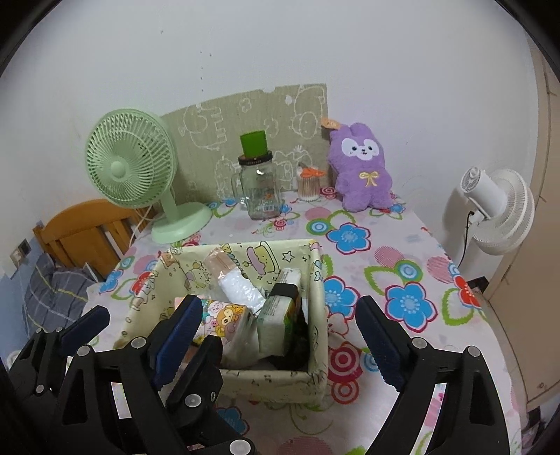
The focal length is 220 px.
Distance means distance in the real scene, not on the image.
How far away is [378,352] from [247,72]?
0.566 meters

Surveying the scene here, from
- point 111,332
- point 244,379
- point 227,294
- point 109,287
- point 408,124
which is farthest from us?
point 408,124

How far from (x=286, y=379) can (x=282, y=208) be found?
0.418 m

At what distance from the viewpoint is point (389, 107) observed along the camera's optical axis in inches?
17.16

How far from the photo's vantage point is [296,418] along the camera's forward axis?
6.42 inches

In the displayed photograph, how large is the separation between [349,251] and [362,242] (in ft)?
0.120

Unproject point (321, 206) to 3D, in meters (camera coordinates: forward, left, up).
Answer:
(0.486, -0.098, 0.077)

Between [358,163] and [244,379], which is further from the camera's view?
[358,163]

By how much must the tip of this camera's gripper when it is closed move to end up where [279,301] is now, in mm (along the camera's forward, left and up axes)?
(46, 0, -15)

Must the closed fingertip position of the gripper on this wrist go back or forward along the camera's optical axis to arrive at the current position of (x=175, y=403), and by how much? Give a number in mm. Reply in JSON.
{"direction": "back", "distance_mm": 72}

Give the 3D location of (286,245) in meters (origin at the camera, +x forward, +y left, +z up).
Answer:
(0.238, -0.009, -0.007)

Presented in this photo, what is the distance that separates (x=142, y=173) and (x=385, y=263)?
0.451m

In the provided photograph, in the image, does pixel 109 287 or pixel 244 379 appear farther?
pixel 109 287

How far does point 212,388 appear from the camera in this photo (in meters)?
0.077

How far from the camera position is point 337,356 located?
215mm

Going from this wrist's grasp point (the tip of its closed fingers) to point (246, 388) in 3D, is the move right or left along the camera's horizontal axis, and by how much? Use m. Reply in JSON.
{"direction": "left", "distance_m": 0.027}

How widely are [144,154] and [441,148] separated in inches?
30.57

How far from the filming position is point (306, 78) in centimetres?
40.9

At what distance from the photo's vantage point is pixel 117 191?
0.334 meters

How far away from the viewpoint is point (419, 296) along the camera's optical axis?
0.828 ft

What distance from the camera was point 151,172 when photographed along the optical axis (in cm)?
33.3

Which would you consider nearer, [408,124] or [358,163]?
[358,163]

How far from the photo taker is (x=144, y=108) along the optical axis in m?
0.425

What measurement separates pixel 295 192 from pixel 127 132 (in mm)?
431

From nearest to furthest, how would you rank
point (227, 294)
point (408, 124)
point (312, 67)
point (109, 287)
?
point (227, 294) → point (109, 287) → point (312, 67) → point (408, 124)

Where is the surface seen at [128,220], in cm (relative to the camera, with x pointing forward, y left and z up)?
(62.6, 52.6, 6.9)

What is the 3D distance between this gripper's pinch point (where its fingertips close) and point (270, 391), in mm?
82
